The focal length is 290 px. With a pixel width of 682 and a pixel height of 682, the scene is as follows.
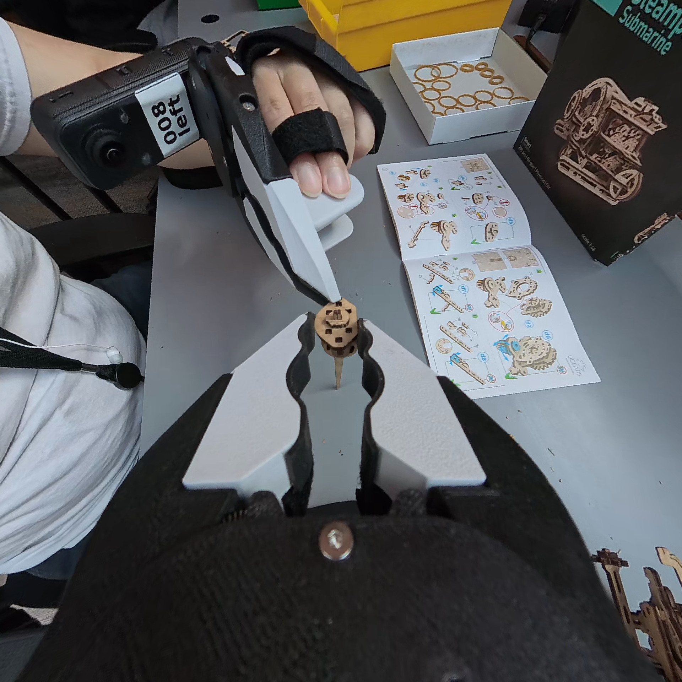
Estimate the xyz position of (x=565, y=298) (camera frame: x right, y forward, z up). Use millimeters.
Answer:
(221, 282, 42)

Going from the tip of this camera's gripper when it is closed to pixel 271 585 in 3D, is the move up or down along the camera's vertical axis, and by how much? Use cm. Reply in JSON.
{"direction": "down", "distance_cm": 5.2}

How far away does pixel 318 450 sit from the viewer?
234 millimetres

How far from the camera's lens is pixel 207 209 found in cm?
34.5

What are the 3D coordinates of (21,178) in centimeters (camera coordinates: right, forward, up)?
(-93.3, 83.5, 47.5)

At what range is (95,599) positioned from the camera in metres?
0.05

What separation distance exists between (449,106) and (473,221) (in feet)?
0.75

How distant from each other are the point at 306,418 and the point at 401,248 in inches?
10.48

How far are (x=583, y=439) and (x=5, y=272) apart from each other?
524 mm

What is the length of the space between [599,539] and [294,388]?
0.26 metres

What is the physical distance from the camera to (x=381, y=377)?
9.4 centimetres

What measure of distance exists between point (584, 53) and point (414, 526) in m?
0.42

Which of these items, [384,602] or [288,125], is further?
[288,125]

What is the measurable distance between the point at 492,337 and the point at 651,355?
0.14m

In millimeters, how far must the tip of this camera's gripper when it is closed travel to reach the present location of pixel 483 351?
173

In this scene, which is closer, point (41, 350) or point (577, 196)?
point (41, 350)

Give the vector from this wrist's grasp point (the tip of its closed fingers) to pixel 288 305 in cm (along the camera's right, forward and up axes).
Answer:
(-5.2, 13.6, 2.3)

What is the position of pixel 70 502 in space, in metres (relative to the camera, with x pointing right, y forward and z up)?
(-0.290, 0.306, -0.172)

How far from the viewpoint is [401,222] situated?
31.2 centimetres

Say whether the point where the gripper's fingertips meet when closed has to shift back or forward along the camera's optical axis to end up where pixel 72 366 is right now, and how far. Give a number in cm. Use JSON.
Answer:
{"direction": "forward", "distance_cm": 12.9}

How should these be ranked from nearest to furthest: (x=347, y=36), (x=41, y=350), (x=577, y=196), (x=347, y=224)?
1. (x=347, y=224)
2. (x=41, y=350)
3. (x=577, y=196)
4. (x=347, y=36)

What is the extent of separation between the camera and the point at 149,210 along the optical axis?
49.96 inches

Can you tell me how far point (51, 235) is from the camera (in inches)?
18.40

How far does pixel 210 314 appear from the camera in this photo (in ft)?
0.94

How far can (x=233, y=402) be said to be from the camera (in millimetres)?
84

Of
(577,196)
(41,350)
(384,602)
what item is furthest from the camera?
(577,196)

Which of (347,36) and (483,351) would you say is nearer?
(483,351)
